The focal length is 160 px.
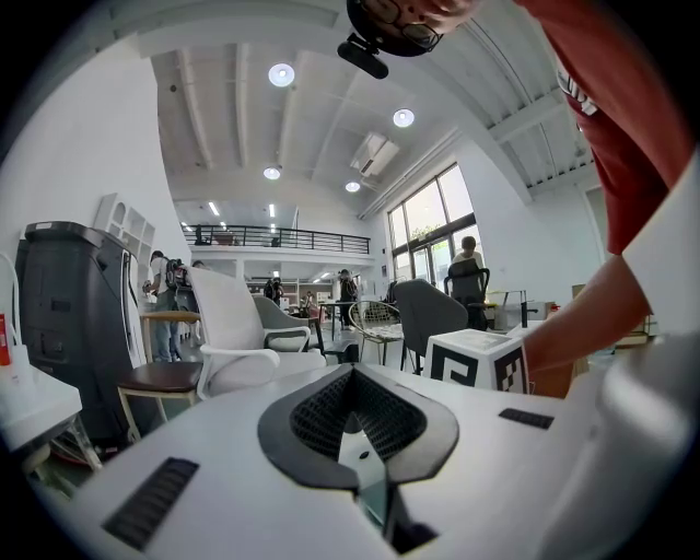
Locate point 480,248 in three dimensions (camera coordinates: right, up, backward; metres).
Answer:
(2.846, 0.758, -3.048)

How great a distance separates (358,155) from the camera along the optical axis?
13.056 ft

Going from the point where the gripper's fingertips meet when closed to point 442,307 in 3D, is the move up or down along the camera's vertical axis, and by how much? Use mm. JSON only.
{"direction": "down", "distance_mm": 48}

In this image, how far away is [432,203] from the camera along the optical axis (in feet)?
13.44

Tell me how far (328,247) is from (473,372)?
5.80m

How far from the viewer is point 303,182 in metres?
5.22

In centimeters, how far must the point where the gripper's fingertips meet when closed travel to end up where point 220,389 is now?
76.9

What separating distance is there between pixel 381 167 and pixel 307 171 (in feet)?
8.28

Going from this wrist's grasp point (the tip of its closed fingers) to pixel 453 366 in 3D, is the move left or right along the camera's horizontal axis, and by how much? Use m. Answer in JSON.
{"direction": "right", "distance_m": 0.080}

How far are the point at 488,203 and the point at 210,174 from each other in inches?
312.99

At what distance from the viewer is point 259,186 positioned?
4741mm

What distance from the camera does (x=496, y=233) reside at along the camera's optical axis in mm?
2529

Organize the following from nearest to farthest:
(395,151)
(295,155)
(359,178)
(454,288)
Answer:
1. (454,288)
2. (395,151)
3. (295,155)
4. (359,178)

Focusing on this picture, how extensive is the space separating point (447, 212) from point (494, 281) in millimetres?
2092

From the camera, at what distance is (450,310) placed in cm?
60.8

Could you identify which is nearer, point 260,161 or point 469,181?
point 469,181

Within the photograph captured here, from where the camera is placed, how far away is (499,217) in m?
2.42

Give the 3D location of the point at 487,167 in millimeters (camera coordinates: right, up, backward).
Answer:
(2768, 2345, -2379)

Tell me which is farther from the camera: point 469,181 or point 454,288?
point 469,181

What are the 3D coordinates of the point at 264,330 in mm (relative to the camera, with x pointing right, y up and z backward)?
(-591, -326, -1041)

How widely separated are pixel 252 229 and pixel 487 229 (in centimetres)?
650.3

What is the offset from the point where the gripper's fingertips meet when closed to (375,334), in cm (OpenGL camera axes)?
(17.5, -31.5, -105.5)

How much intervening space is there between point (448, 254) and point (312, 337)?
4.07 metres

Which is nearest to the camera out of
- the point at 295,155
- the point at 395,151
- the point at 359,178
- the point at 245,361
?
the point at 245,361

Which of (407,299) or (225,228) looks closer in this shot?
(407,299)

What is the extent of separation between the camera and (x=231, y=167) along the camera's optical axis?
168.54 inches

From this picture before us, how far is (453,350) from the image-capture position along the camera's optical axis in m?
0.12
